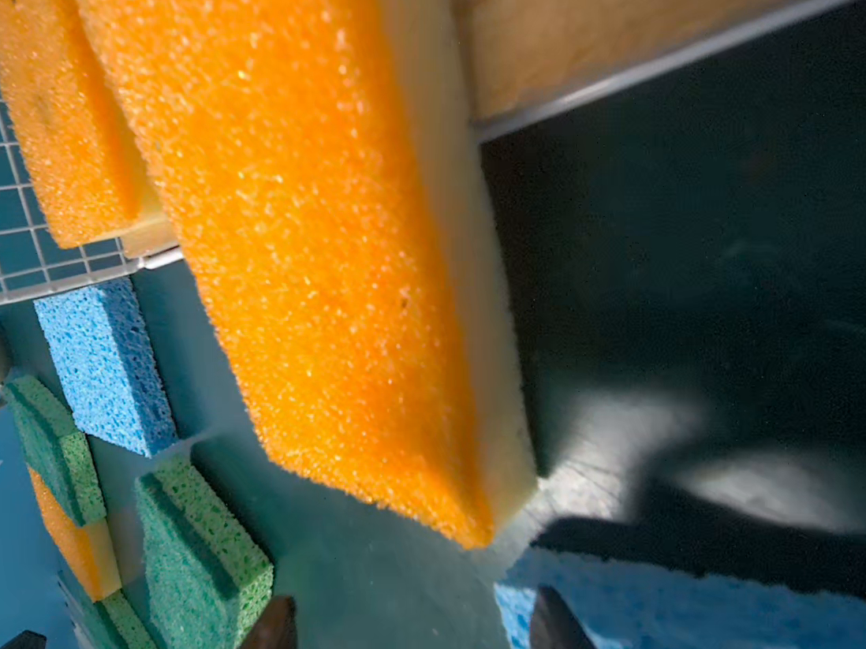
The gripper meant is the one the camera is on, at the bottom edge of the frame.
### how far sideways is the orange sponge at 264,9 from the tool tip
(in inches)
left 0.8

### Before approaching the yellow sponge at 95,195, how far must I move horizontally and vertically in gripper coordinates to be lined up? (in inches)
left 3.2, up 2.2

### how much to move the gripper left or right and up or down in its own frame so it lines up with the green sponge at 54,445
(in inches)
left 9.0, down 5.1

